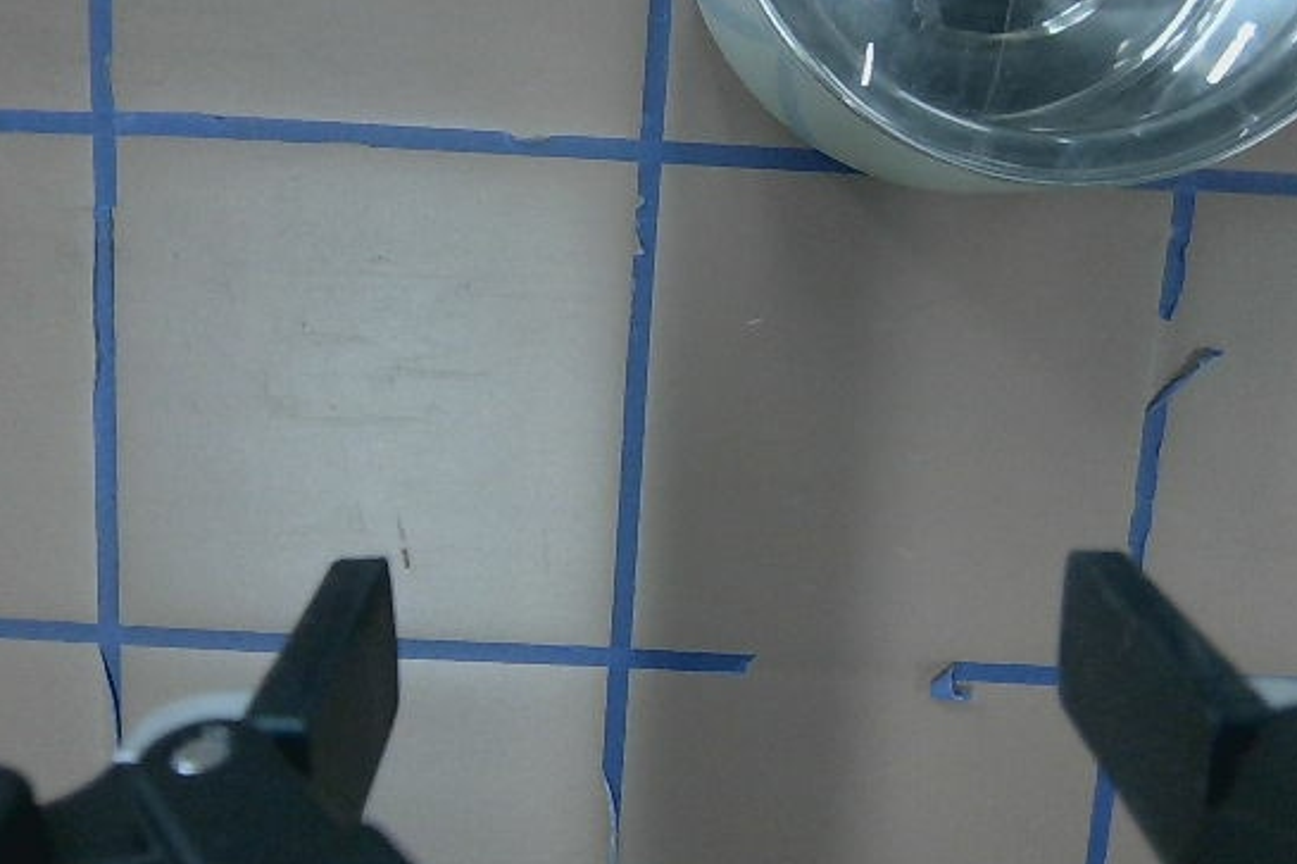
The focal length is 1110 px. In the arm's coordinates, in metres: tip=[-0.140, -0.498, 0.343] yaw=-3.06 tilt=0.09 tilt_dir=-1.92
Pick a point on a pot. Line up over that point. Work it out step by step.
Pot: at (936, 165)
Going straight down, the gripper lands at: (659, 308)
Offset right in the picture ~ 0.089 m
Offset up in the picture ~ 0.061 m
Picture right, in the arm's axes = (cos(yaw), sin(yaw)) = (cos(-3.06), sin(-3.06)) = (-0.997, -0.082)
Picture up, in the arm's axes = (-sin(yaw), cos(yaw)) = (0.082, -0.997)
Move = offset right * picture right + offset up * picture up = 0.089 * (-0.997, -0.082) + 0.061 * (0.082, -0.997) = (-0.084, -0.068) m
Goal = tip + move = (-0.140, -0.498) + (-0.084, -0.068) = (-0.224, -0.566) m
Length of the move = sqrt((-0.084)**2 + (-0.068)**2) = 0.108 m
Lined up before the move (within 0.02 m)? 0.108 >= 0.02, so no
